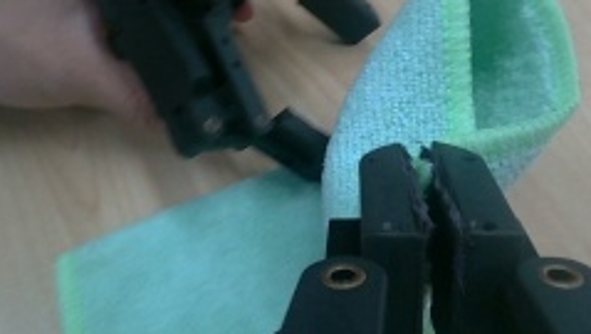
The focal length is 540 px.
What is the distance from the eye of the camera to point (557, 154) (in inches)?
9.27

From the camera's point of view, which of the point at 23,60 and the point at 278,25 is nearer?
the point at 23,60

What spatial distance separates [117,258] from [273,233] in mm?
64

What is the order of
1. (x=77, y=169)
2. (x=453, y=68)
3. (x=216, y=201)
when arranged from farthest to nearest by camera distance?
1. (x=77, y=169)
2. (x=216, y=201)
3. (x=453, y=68)

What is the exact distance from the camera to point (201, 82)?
7.90 inches

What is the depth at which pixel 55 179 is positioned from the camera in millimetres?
262

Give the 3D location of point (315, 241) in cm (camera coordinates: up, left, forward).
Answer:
(-3.1, -0.9, 22.5)

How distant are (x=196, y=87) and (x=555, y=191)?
0.16 m

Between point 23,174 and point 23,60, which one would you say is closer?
point 23,60

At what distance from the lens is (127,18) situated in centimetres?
20.3

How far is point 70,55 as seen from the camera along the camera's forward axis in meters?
0.23

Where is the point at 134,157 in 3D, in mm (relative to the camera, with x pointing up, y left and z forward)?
(5, 74, 265)

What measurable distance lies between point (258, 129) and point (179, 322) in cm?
8.0

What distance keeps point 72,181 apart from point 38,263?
0.133 feet

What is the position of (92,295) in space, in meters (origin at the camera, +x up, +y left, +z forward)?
(-0.051, 0.078, 0.225)

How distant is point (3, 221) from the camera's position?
0.25 metres

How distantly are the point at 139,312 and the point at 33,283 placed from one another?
48mm

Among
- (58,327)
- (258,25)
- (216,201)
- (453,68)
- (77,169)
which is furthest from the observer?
(258,25)

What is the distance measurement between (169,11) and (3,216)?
0.407 feet

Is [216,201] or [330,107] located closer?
[216,201]

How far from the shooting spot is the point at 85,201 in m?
0.25

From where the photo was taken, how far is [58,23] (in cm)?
22.5

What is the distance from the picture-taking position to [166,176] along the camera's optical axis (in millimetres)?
255
